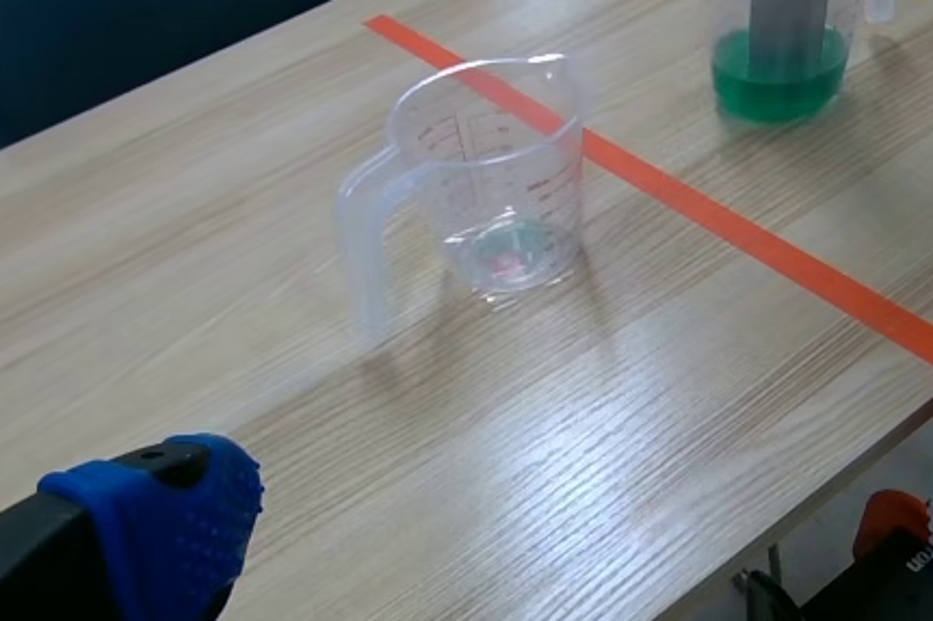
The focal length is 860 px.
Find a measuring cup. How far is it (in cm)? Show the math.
Location: (494, 182)
Opposite edges: (338, 231), (579, 147)
Span in pixels = √((579 − 338)² + (231 − 147)²) = 255 px
True span ≈ 11.5 cm
Distance = focal length × true span / span in pixels = 860 × 11.5 / 255 = 38.8 cm
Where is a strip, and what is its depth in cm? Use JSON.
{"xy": [871, 308], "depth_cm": 39.0}
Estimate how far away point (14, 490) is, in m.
0.397
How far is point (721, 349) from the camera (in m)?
0.388
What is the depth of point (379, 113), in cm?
57.1
